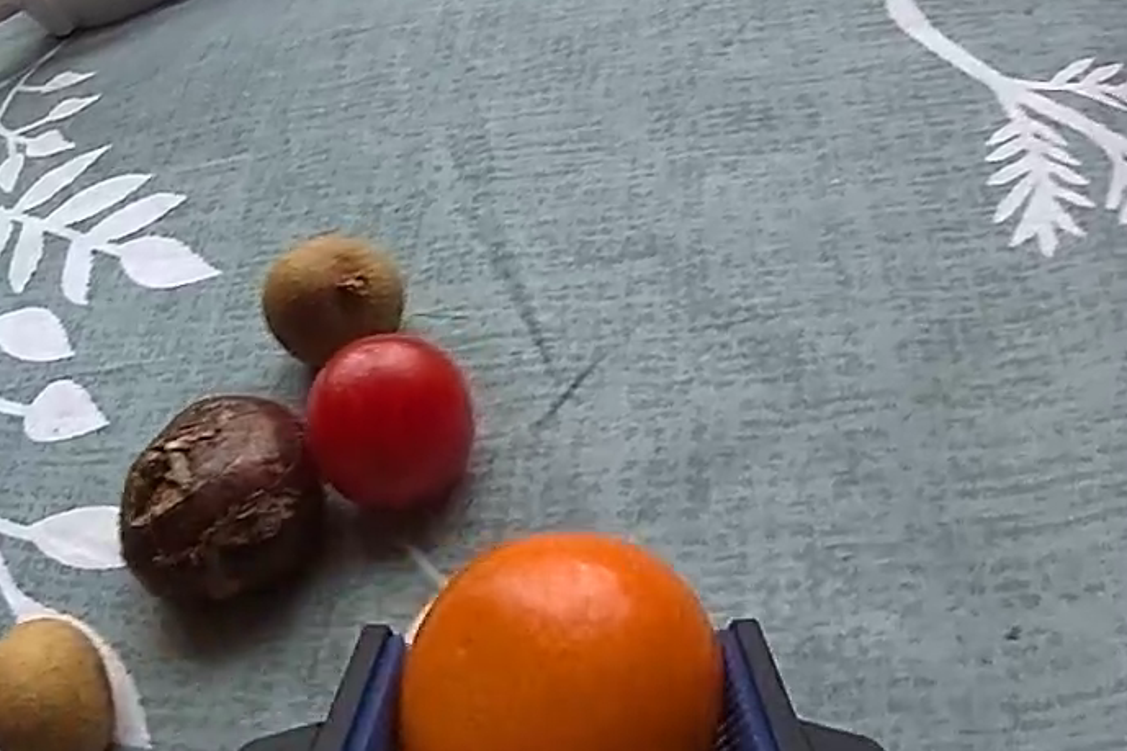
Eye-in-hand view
Input: If I poke the right side of the brownish round fruit at [337, 285], as seen in the image, does it move closer to the big orange at [565, 670]?
Output: no
Input: Which side edge of the image does the red cherry tomato at [391, 426] manage to be nearer to than the big orange at [565, 670], left or right?
Output: left
Input: Splitting the photo down the middle, which half would be wrong to throw away if the red cherry tomato at [391, 426] is needed, left or right?
Output: left
Input: Suppose someone insists the red cherry tomato at [391, 426] is not farther from the camera than the big orange at [565, 670]. Are they right or wrong?
Output: wrong
Input: If you covered the half of the photo that does show the brownish round fruit at [337, 285], which half would stay visible, left or right?
Output: right
Input: Going from the top of the image toward the bottom, which do you get to later: the big orange at [565, 670] or the brownish round fruit at [337, 285]?
Output: the big orange
